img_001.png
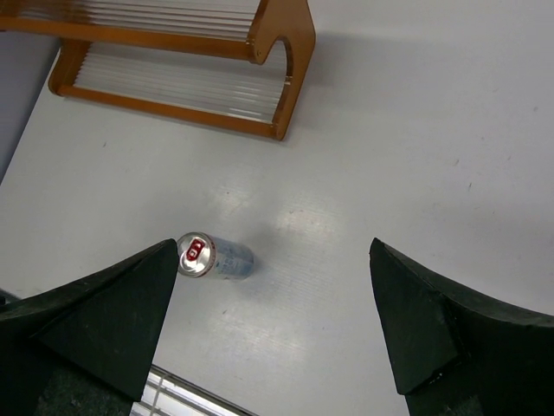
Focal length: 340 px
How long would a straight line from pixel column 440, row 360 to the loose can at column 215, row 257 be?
12.8 inches.
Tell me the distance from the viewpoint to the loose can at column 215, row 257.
15.1 inches.
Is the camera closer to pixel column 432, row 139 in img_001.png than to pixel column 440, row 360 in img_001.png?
No.
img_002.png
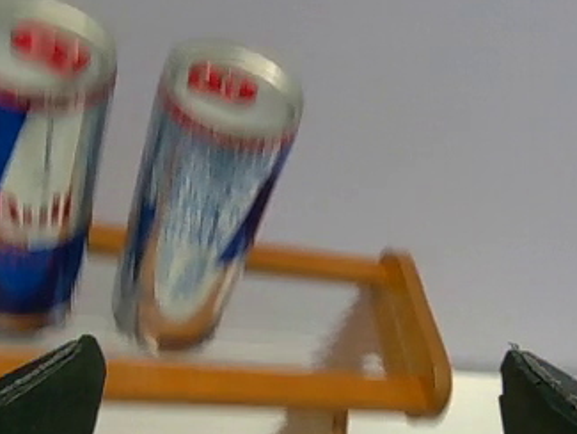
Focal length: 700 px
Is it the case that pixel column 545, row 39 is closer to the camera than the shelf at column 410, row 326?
No.
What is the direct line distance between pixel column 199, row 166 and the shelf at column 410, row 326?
6.9 inches.
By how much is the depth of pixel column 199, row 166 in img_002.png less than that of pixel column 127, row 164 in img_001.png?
14.0 inches.
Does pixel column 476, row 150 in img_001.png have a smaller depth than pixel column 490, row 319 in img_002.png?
Yes.
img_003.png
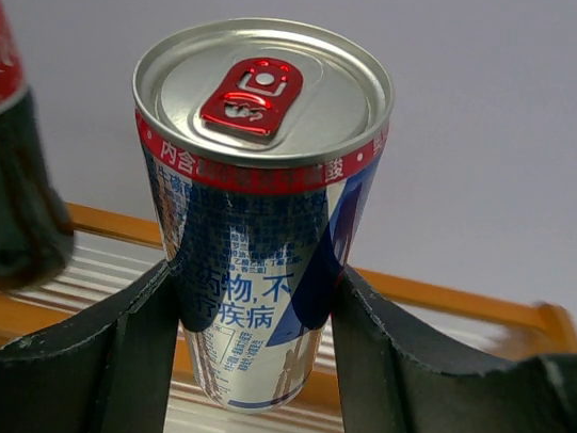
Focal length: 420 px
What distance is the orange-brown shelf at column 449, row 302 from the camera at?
11.7 inches.
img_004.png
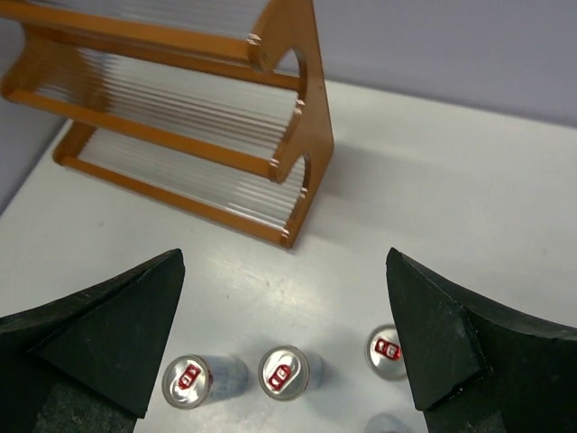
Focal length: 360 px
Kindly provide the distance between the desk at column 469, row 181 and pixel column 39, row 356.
21.8 inches.
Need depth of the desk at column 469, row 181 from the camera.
20.6 inches.
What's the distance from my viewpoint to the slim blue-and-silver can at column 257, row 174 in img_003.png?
2.8 inches.
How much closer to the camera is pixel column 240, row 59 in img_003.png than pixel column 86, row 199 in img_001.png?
20.7 inches.
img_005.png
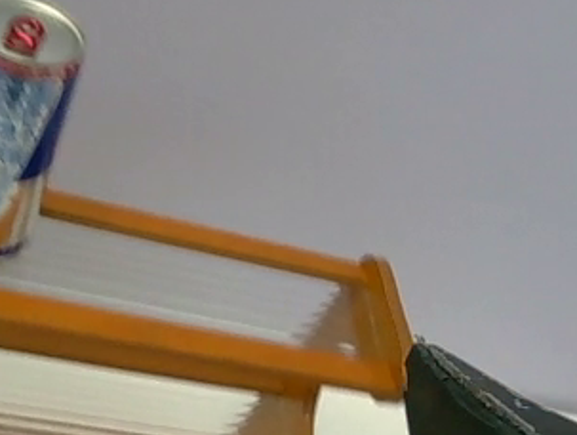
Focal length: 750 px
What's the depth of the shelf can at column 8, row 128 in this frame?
12.6 inches.
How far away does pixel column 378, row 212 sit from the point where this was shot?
27.5 inches.
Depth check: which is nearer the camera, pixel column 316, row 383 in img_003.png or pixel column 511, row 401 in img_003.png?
Pixel column 511, row 401 in img_003.png.
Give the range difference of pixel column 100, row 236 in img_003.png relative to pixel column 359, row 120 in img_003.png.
8.2 inches.
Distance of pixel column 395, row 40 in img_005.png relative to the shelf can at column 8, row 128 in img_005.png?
13.5 inches.
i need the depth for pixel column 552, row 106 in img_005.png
25.4 inches.
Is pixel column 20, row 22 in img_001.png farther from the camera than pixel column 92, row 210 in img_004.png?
No.
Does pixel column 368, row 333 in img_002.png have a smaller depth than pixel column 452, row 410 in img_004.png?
No.
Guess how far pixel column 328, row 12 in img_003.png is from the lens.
12.9 inches.
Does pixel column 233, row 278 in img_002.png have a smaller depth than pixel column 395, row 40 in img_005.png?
Yes.
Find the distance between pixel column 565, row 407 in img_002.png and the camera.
4.2 inches.
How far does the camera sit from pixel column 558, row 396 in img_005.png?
37.9 inches.
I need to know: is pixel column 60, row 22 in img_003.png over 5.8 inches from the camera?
Yes.
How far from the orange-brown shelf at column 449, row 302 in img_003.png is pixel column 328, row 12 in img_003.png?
9.4 inches.
